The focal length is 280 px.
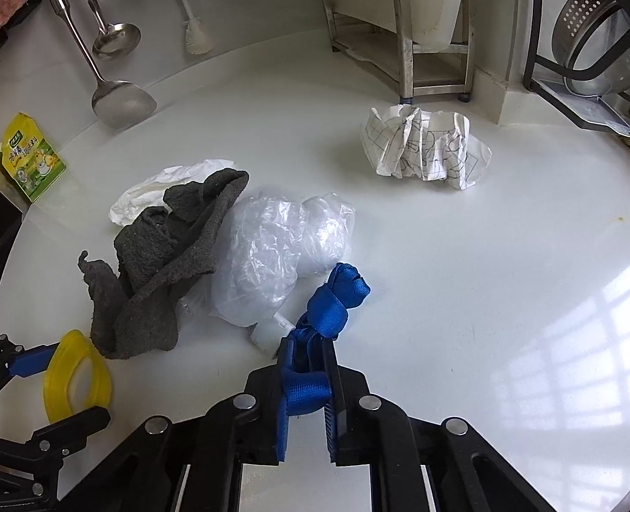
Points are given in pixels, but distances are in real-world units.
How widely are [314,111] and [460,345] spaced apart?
232 millimetres

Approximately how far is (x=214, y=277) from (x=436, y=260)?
11.4 centimetres

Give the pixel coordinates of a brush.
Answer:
(196, 32)

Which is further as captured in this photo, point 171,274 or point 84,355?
point 84,355

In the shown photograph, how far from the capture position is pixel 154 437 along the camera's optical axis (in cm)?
5.4

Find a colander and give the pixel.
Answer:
[595, 41]

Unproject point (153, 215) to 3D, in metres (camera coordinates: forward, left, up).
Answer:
(0.103, 0.067, 0.018)

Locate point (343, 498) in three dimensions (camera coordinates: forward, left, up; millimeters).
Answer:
(90, -14, -108)

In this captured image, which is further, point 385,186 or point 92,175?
point 92,175

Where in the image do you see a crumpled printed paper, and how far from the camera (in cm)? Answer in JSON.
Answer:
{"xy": [427, 150], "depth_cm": 14.7}

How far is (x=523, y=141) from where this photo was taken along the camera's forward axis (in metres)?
0.190

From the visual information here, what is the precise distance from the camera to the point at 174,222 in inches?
6.75

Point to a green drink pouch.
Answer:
[31,158]

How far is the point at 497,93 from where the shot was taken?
18.6 centimetres

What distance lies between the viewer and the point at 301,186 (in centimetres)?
19.1

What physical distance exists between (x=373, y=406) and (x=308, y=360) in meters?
0.041

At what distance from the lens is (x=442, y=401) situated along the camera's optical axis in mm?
107

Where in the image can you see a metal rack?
(404, 49)

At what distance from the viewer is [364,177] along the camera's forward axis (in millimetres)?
186

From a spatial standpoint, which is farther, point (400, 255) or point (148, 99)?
point (148, 99)

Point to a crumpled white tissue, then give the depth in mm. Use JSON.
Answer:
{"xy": [148, 191], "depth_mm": 185}

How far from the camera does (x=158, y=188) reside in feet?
0.617

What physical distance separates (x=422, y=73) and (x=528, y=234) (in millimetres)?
183
